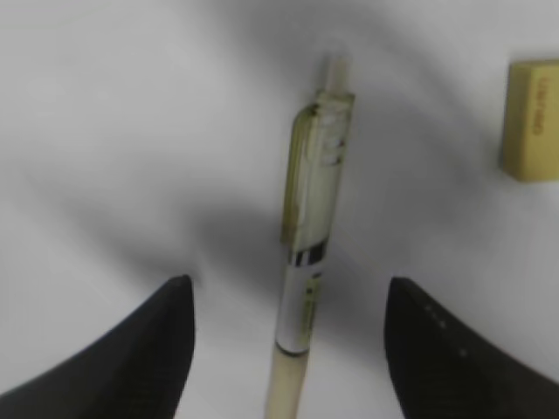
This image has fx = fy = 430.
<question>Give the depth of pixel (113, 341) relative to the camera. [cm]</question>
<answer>8.4 cm</answer>
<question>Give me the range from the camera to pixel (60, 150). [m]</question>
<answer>0.127 m</answer>
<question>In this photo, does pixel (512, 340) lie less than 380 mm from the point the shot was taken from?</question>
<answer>Yes</answer>
